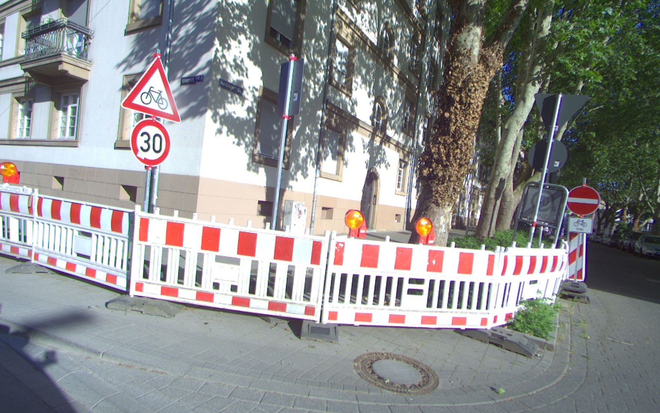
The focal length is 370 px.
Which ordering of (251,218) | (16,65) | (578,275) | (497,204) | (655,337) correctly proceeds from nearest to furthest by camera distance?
(655,337)
(578,275)
(251,218)
(497,204)
(16,65)

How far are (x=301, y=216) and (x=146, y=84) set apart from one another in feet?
24.2

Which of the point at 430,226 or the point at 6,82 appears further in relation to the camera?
the point at 6,82

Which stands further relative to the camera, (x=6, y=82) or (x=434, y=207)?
(x=6, y=82)

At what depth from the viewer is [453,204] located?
6.56 meters

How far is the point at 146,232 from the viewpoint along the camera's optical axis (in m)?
4.03

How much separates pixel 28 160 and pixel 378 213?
1427 centimetres

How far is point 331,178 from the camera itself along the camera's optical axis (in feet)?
44.6

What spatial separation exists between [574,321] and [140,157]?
22.2 ft

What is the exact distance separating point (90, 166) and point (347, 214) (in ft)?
29.6

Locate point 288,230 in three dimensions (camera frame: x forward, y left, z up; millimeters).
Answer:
(11331, 1291, -706)

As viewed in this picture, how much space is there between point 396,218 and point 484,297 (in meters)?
15.3

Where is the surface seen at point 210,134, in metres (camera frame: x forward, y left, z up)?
(8.83, 2.87, 1.67)

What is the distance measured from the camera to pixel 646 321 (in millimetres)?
6433

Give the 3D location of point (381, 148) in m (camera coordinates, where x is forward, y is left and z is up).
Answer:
(17.26, -2.41, 2.62)

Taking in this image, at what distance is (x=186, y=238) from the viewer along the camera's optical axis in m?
4.01

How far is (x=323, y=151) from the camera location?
515 inches

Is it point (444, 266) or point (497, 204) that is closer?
point (444, 266)

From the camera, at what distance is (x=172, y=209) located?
9.16 meters

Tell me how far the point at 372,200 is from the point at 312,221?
549cm

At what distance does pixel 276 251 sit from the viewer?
3955 mm

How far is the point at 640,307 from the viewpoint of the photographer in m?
7.63

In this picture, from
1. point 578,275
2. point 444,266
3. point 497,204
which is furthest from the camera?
point 497,204
